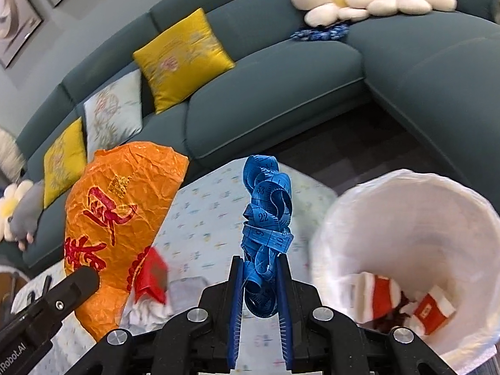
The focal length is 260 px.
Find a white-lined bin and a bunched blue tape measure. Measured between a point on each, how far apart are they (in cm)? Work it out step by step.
White-lined bin: pixel (420, 212), depth: about 34.8 cm
Bunched blue tape measure: pixel (267, 220), depth: about 12.0 cm
Gap across the image: about 24.0 cm
Depth gap = 34.8 - 12.0 = 22.8 cm
Distance = sqrt(gap across the image^2 + depth gap^2) = sqrt(24.0^2 + 22.8^2) = 33.1 cm
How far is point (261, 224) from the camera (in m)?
0.12
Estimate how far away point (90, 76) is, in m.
1.20
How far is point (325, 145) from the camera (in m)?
1.12
